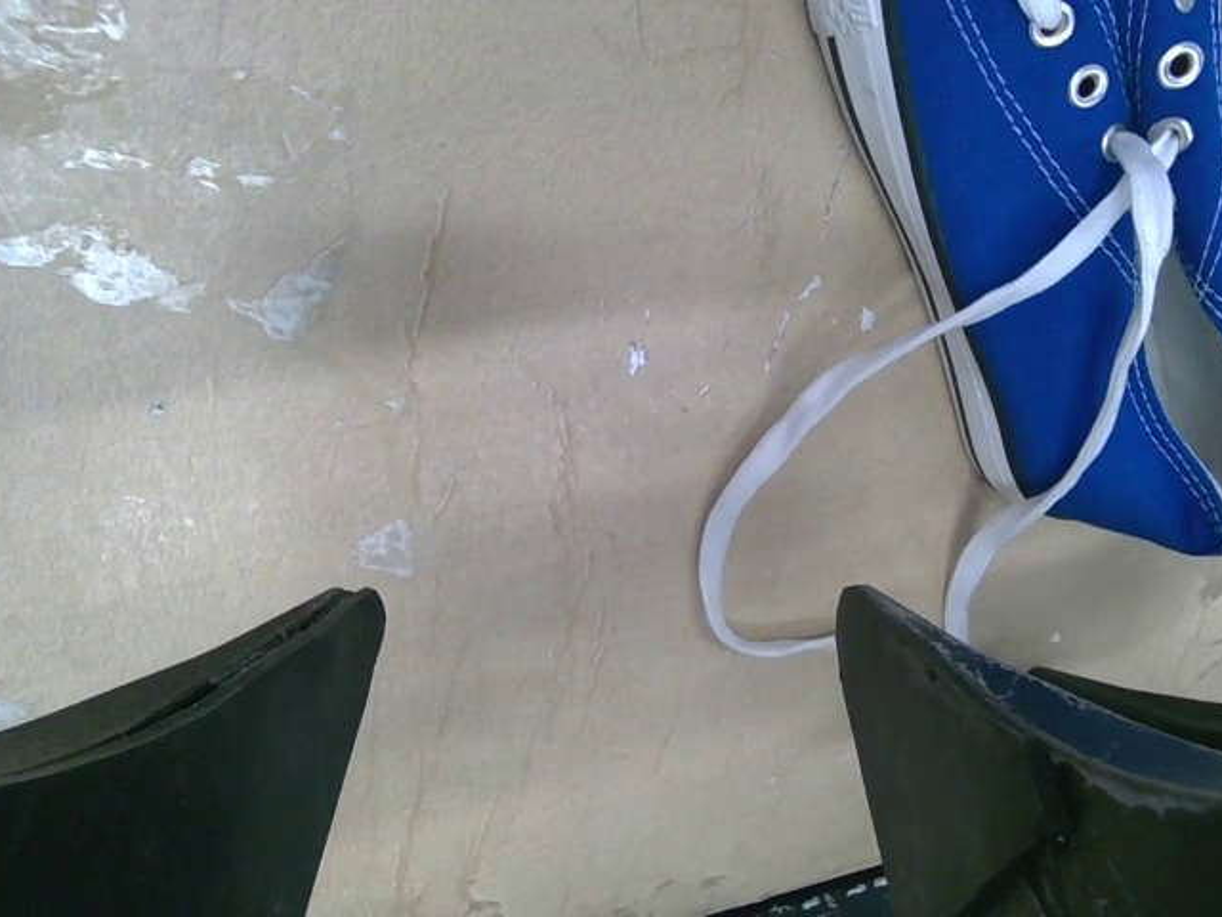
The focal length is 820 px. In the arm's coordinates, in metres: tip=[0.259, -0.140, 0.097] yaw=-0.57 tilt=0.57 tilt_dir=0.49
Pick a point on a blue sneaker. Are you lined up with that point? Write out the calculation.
Blue sneaker: at (1041, 109)
Spot straight below the gripper: (522, 456)
Offset right in the picture ≈ 0.119 m
Offset up in the picture ≈ 0.088 m
Picture right, in the arm's axes = (cos(yaw), sin(yaw)) = (cos(-0.57), sin(-0.57)) = (0.842, -0.540)
Picture up, in the arm's axes = (-sin(yaw), cos(yaw)) = (0.540, 0.842)
Move = offset right · picture right + offset up · picture up = 0.119 · (0.842, -0.540) + 0.088 · (0.540, 0.842) = (0.148, 0.010) m
Target = tip + move = (0.259, -0.140) + (0.148, 0.010) = (0.407, -0.130) m
Length of the move = √(0.148² + 0.010²) = 0.148 m
Lined up (within 0.02 m)? 0.148 ≥ 0.02, so no
